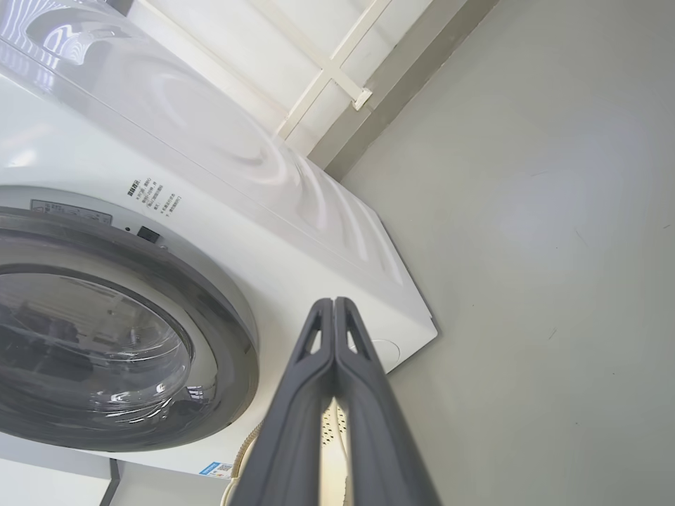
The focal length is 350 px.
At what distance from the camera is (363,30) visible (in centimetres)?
98.0

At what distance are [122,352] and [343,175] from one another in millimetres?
845

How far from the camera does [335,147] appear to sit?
108.4cm

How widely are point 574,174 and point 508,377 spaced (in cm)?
31.4

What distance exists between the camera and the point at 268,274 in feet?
1.356

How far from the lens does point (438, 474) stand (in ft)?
1.501

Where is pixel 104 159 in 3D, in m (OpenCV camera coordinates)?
(-0.218, -0.088, 0.306)

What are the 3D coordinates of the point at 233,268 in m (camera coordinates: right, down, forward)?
(-0.122, 0.018, 0.400)

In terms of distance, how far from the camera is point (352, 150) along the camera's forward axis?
1068 mm

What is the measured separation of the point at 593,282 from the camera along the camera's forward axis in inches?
16.76

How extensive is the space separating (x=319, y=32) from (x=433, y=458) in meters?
1.091

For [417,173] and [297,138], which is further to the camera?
[297,138]

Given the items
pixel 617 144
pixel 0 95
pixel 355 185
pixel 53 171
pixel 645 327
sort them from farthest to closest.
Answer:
1. pixel 355 185
2. pixel 617 144
3. pixel 645 327
4. pixel 53 171
5. pixel 0 95

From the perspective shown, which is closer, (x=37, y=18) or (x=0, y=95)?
(x=0, y=95)

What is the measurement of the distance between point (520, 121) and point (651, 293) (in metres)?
0.406

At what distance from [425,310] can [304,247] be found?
248mm

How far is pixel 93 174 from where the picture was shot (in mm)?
312

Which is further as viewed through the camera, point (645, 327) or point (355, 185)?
point (355, 185)

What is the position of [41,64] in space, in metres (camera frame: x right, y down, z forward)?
(-0.275, -0.176, 0.292)

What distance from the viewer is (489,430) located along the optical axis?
0.435 m

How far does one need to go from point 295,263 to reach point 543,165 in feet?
1.465

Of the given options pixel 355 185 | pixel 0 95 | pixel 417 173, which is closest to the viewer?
pixel 0 95

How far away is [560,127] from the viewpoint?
1.891 feet
